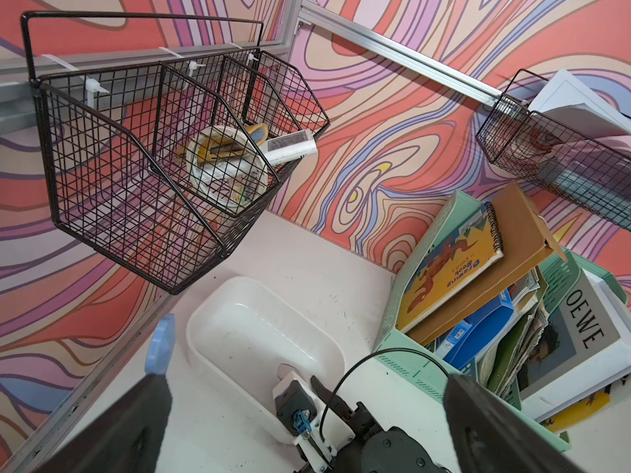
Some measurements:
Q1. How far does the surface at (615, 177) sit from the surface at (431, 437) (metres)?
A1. ~0.485 metres

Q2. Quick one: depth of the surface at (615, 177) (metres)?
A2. ~0.460 metres

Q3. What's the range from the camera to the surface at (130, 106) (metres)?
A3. ~0.263 metres

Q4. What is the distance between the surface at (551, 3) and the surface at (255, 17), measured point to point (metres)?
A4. ~0.520 metres

